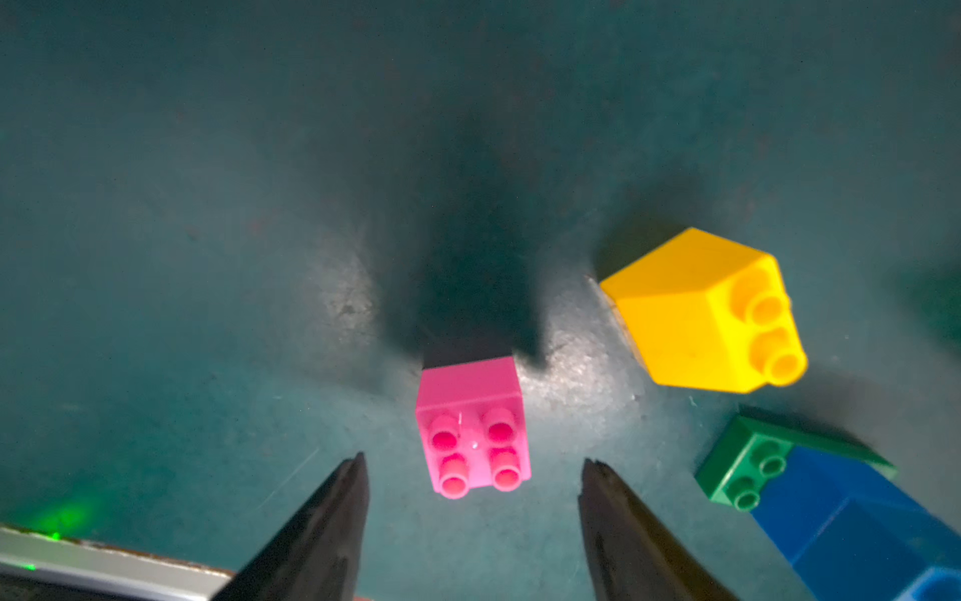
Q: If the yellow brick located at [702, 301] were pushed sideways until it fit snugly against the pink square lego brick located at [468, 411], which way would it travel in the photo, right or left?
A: left
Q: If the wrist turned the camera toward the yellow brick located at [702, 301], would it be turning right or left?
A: right
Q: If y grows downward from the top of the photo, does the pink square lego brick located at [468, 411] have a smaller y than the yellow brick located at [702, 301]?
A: no
